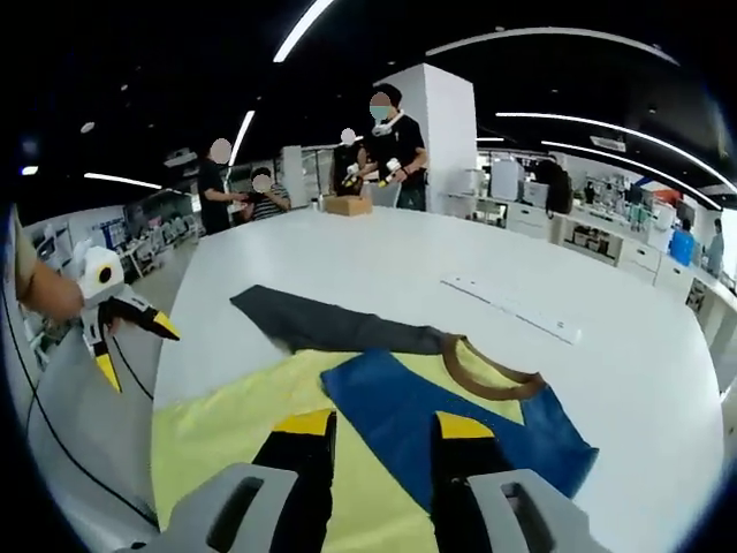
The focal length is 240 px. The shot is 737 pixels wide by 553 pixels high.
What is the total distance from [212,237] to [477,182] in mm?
2595

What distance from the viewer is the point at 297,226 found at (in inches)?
44.99

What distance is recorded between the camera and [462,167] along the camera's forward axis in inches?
113.41

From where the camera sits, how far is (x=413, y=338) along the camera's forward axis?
33.5cm

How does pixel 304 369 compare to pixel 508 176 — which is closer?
pixel 304 369

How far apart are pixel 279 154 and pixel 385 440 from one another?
6312 millimetres

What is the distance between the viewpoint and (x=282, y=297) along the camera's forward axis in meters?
0.470

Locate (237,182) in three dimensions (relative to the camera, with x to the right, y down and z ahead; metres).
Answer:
(-3.281, -2.684, 4.612)

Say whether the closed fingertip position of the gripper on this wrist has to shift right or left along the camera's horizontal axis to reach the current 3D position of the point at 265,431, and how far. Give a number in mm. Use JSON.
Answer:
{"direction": "left", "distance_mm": 126}

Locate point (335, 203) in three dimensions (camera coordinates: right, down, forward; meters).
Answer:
(-0.237, -0.531, 1.306)

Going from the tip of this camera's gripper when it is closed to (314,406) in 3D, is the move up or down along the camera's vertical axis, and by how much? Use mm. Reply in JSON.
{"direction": "down", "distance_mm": 62}

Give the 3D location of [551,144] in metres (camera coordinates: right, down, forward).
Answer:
(4.107, -3.600, 3.833)

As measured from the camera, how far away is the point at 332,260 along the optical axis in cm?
64.3

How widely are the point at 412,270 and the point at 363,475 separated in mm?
453

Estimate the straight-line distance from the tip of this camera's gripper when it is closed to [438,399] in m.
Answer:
0.133

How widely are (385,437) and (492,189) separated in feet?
8.533

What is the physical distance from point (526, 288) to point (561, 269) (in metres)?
0.219

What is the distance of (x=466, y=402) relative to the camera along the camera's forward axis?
229mm

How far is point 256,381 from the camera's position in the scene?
26.5 cm

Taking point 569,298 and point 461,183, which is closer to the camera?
point 569,298

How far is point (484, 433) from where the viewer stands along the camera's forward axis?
78mm

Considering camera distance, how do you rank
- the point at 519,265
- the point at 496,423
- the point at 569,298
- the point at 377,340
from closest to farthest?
the point at 496,423 < the point at 377,340 < the point at 569,298 < the point at 519,265

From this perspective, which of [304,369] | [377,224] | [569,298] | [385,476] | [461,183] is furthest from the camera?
[461,183]

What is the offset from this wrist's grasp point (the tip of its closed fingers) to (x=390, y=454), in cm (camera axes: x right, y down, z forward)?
(0.1, 8.6, 5.9)

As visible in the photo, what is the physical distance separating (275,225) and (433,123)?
2421 mm

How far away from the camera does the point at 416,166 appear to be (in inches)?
56.78

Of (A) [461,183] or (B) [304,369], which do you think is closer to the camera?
(B) [304,369]
